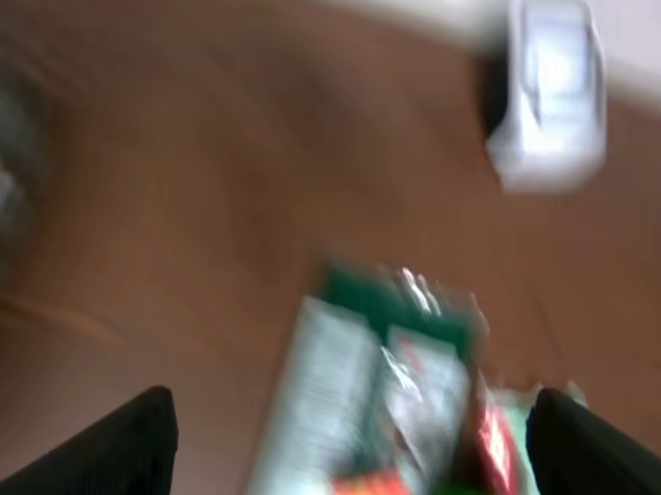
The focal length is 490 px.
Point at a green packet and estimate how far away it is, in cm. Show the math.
Position in the image: (380, 367)
Endpoints: (282, 378), (459, 430)
Size in the image = sqrt((459 - 282)^2 + (430 - 378)^2) = 184 px
Physical size ≈ 14.6 cm
Distance from the camera = focal length * physical size / size in the image = 490 * 14.6 / 184 = 38.9 cm
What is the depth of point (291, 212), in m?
0.397
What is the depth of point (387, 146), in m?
0.437
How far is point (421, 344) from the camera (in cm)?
39.1
